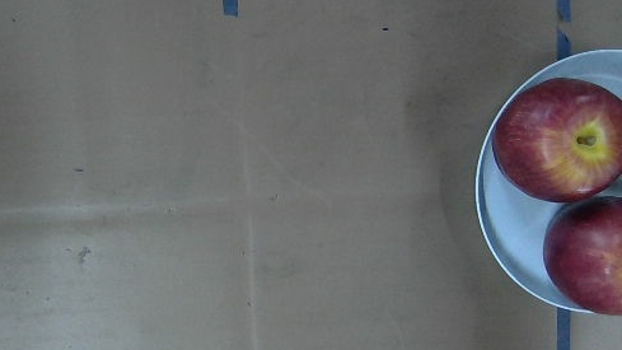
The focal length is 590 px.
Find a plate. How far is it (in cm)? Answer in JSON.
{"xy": [513, 219], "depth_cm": 42.3}
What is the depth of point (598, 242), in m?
0.372
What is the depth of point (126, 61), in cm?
41.4
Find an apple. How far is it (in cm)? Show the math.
Position in the image: (564, 135)
Opposite edges: (550, 201), (574, 79)
Size in pixels = sqrt((574 - 550)^2 + (201 - 79)^2) = 124 px
Physical size: about 7.6 cm
Distance = focal length * physical size / size in pixels = 590 * 7.6 / 124 = 36.2 cm
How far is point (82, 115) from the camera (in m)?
0.417
